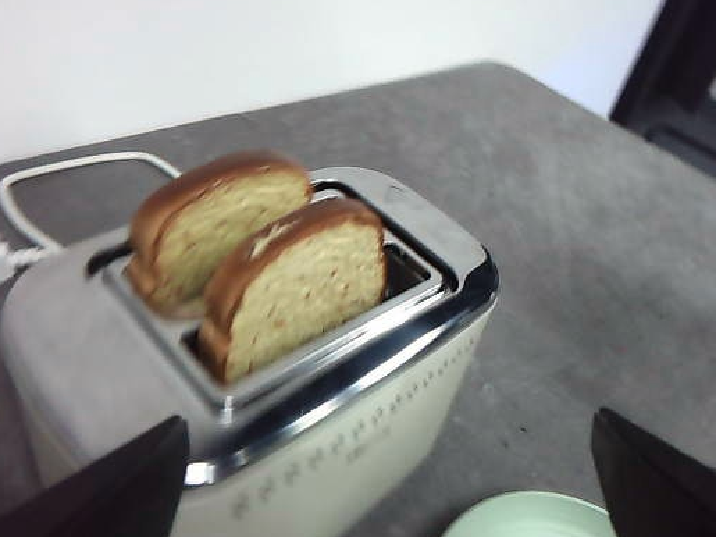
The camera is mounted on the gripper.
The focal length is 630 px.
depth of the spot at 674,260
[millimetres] Approximately 758 millimetres
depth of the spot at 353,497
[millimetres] Approximately 381 millimetres
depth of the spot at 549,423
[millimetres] Approximately 530 millimetres
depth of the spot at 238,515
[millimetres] Approximately 282 millimetres
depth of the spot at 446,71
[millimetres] Approximately 1077 millimetres
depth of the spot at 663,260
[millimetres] Approximately 753 millimetres
